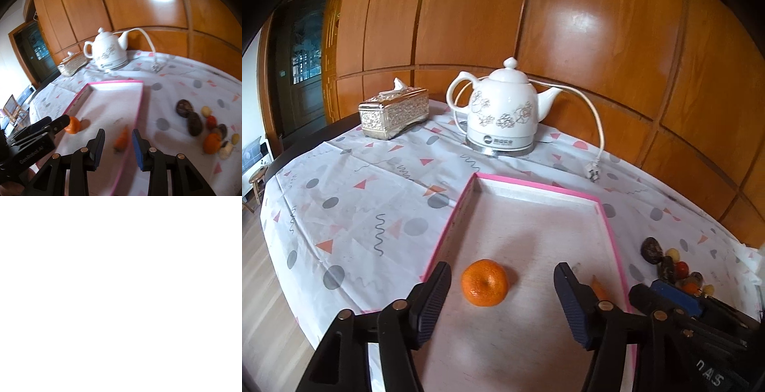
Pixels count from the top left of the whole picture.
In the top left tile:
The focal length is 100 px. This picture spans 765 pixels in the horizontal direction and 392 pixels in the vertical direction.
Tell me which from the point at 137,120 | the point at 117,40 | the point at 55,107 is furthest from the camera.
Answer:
the point at 117,40

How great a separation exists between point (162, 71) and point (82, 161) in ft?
1.151

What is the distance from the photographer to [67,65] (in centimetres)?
48.5

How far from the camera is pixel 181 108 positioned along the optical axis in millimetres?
174

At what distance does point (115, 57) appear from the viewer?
37.1cm

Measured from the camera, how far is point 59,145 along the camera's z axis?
18.2 centimetres

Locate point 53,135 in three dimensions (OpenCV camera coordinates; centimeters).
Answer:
(-8.5, 4.6, 9.3)

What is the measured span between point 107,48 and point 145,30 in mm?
202

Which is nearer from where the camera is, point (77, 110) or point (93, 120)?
point (93, 120)

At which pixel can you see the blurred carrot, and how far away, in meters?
(121, 140), 0.158 meters

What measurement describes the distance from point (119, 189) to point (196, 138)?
0.167 m

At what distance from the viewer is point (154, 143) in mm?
153

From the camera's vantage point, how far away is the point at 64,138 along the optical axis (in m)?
0.197

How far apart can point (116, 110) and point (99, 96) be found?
0.287 ft

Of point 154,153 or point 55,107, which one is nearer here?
point 154,153

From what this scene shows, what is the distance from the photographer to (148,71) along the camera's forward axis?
1.102 ft

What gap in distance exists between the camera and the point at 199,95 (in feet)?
0.685

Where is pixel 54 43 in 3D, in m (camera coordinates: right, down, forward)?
(-0.804, -0.695, 0.843)
